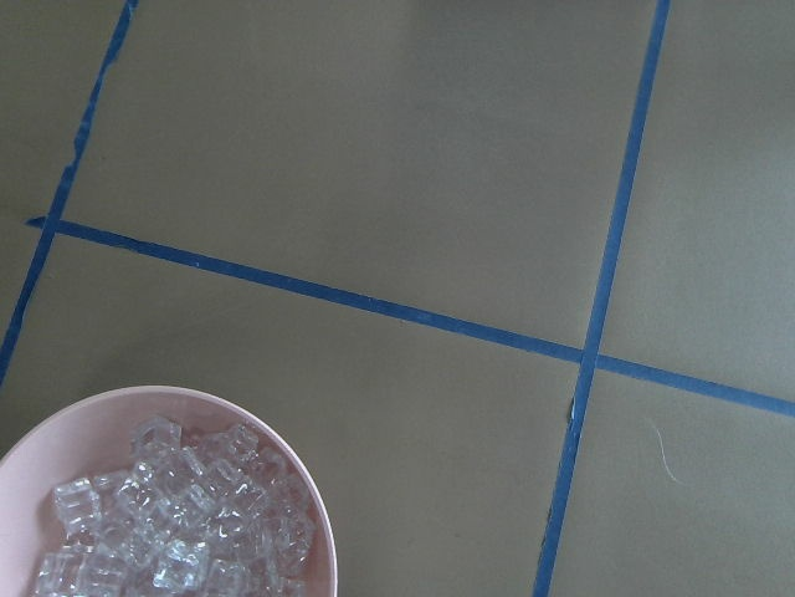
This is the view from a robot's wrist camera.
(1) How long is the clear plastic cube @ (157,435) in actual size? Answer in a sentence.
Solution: I make the clear plastic cube @ (157,435) about 32 mm.
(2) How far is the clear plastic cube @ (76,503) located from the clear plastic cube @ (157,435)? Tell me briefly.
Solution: roughly 60 mm
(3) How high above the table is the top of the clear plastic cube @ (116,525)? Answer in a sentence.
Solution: Its top is 44 mm up.
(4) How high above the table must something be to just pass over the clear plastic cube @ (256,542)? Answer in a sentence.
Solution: Its top is 41 mm up.
